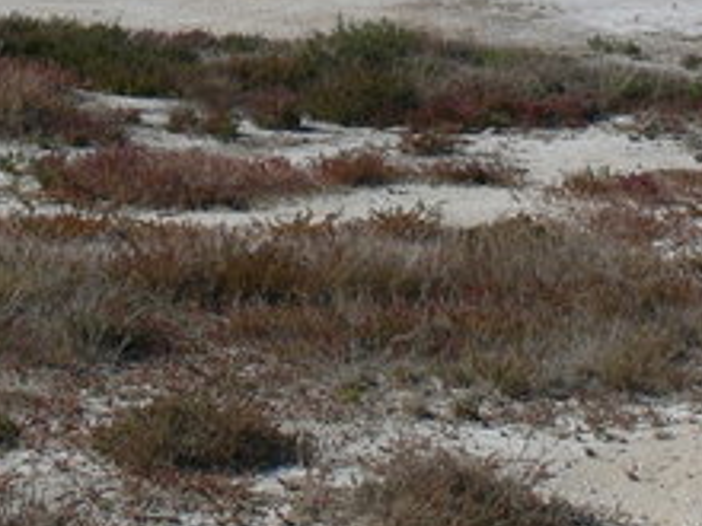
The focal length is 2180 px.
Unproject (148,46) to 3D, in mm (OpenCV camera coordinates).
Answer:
(-2156, -2310, 23147)

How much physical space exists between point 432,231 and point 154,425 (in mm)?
4815

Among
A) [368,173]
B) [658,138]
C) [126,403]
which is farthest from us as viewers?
[658,138]

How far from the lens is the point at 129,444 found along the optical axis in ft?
28.4

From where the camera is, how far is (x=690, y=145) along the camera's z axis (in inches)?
744

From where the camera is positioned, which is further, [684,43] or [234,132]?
[684,43]

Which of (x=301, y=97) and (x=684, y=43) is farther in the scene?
(x=684, y=43)

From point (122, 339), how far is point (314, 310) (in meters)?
1.06

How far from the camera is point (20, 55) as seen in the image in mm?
22126

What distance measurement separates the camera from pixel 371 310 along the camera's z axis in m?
10.9

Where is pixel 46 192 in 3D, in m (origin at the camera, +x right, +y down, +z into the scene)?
(-2.15, -0.49, 15.33)

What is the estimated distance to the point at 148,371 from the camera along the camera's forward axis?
10145mm

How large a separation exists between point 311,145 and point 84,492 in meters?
10.5

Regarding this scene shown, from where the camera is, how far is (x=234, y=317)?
10.9 metres

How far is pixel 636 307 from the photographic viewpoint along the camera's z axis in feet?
36.9

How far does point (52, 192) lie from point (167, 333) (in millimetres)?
4797

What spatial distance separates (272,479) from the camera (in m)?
8.57

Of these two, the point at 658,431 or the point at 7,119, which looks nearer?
the point at 658,431

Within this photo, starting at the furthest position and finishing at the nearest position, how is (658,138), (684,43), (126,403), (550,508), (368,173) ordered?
1. (684,43)
2. (658,138)
3. (368,173)
4. (126,403)
5. (550,508)

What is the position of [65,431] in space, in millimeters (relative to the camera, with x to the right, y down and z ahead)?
(-1187, 703, 9063)

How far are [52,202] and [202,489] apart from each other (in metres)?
6.94

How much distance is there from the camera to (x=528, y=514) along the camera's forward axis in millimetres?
7838

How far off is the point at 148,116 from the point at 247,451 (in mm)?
11391
